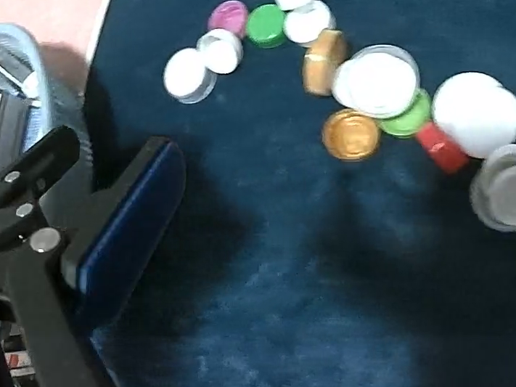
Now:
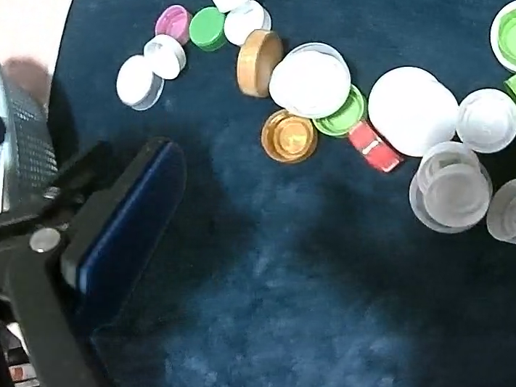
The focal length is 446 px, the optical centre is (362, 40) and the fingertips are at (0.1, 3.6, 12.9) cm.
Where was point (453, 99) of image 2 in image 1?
out of view
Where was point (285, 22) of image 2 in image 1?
[348, 23]
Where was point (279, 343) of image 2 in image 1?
[328, 341]
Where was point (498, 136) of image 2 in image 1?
out of view
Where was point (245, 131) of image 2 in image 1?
[305, 129]
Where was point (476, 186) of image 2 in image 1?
out of view
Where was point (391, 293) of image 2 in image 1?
[445, 291]
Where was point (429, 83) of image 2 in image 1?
[494, 88]
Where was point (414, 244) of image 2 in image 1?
[469, 242]
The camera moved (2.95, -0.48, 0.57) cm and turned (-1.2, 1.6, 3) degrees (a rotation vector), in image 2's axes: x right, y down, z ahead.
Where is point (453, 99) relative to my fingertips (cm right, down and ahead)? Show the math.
In image 1: out of view, so can't triangulate
Depth by eye ≈ 21.3 cm
Right of the camera = (x − centre x) × depth / focal length = (453 − 362) × 21.3 / 446 = 4.3 cm
Down from the camera = (y − centre y) × depth / focal length = (99 − 40) × 21.3 / 446 = 2.8 cm
From the fingertips = (right, down, depth) − fingertips = (4.3, 2.8, 21.3) − (0.1, 3.6, 12.9) = (4.2, -0.8, 8.4) cm
Between the fingers? no
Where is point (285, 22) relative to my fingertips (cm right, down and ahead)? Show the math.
In image 1: (348, 23)
Lens distortion: small
With the camera's turn undone = (348, 23) rotated by (1.2, -1.6, -3) degrees = (334, 15)
Parallax in x = 334 − 285 = 49 px
Pixels from centre = 334 − 362 = -28 px
Depth = (focal length × move right − pixels from centre × move ahead) / parallax = (446 × 2.95 − (-28) × 0.57) / 49 = (1315.7 − (-15.96)) / 49 = 1331.66 / 49 = 27.2 cm
Right of the camera = (x − centre x) × depth / focal length = (285 − 362) × 27.2 / 446 = -4.7 cm
Down from the camera = (y − centre y) × depth / focal length = (22 − 40) × 27.2 / 446 = -1.1 cm
From the fingertips = (right, down, depth) − fingertips = (-4.7, -1.1, 27.2) − (0.1, 3.6, 12.9) = (-4.8, -4.7, 14.3) cm
Between the fingers? no
